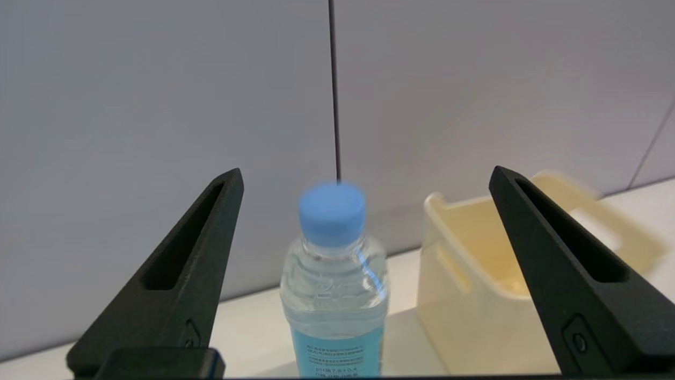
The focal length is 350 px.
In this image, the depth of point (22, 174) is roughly 22.5 centimeters.
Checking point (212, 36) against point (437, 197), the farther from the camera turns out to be point (437, 197).
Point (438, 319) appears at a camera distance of 26.1 centimeters.
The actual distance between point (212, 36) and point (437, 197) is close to 18.6 centimeters.
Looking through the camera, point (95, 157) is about 23.3 centimeters away.
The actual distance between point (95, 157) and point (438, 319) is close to 26.9 centimeters.
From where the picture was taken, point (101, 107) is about 21.8 centimeters away.
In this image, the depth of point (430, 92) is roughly 28.4 centimeters.
